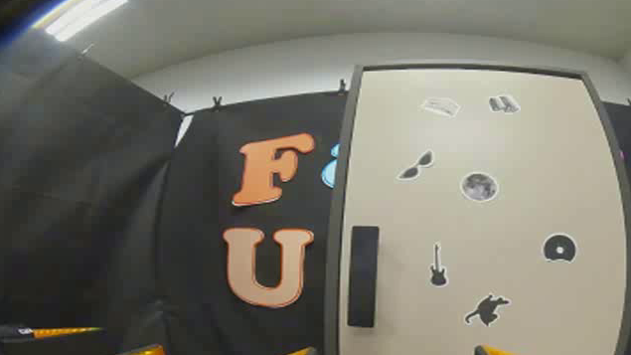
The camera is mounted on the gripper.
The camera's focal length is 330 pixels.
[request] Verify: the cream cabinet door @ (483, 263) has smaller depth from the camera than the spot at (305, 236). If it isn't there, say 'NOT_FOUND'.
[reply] yes
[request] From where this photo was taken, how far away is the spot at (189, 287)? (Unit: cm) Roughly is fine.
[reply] Somewhere near 98 centimeters.
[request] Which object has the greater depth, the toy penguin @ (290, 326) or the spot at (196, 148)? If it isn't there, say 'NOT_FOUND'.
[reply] NOT_FOUND
